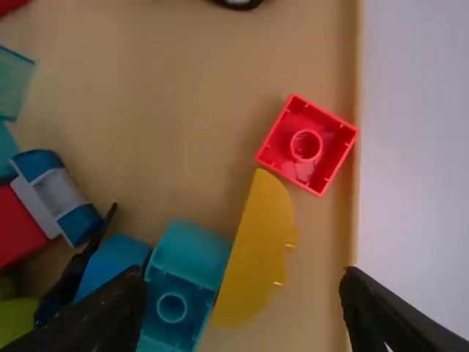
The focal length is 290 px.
Input: nearest to the jaws — the tray at (x=182, y=95) or the teal block at (x=187, y=274)? Answer in a sentence.
Output: The teal block, it's closer.
